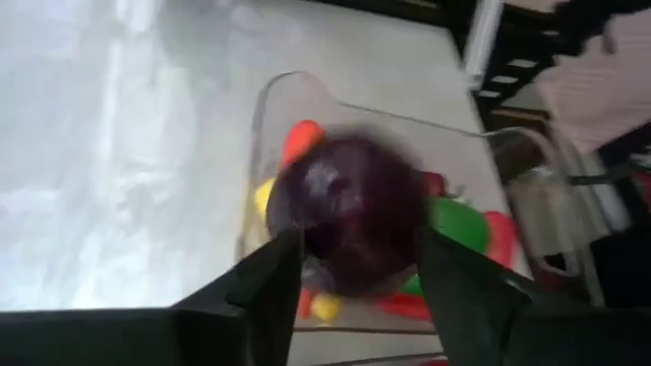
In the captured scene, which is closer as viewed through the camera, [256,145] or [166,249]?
[166,249]

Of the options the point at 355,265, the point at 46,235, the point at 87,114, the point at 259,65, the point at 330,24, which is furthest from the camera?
the point at 330,24

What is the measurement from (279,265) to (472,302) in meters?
0.044

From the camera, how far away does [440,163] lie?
385 millimetres

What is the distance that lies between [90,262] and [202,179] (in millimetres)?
103

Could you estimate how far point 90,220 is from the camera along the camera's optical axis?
251mm

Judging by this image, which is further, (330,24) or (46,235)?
(330,24)

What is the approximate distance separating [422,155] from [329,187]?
30.0 centimetres

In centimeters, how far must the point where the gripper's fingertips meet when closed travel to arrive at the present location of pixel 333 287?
1.7

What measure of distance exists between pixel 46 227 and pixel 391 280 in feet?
0.865

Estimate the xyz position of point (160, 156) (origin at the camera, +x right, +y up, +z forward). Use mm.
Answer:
(-147, 27, 286)

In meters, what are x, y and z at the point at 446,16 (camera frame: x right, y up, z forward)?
(0.174, 0.252, 0.486)

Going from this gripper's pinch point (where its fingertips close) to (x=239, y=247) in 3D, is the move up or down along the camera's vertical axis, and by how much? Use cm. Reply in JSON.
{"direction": "down", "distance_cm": 3.2}

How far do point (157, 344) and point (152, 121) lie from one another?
305 millimetres

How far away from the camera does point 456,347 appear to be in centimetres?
7.9

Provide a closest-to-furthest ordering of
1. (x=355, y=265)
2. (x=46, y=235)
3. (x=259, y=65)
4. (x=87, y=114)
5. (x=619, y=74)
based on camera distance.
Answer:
(x=355, y=265), (x=46, y=235), (x=87, y=114), (x=259, y=65), (x=619, y=74)

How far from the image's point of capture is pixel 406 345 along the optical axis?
0.288m

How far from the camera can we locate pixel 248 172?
30.7cm

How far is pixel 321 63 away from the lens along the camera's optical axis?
38.9 centimetres

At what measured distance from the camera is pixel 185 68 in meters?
0.329

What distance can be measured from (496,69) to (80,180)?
0.623 metres

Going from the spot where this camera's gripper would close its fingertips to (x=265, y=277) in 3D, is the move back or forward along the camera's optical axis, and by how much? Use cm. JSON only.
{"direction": "back", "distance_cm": 3.9}

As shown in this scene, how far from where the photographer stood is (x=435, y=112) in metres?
0.416

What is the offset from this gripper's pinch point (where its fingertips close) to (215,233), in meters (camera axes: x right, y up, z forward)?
(-0.105, -0.020, 0.166)

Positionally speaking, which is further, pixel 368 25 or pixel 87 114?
pixel 368 25

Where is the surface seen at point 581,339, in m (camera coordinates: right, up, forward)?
(0.034, -0.021, 0.044)

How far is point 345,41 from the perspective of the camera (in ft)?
1.369
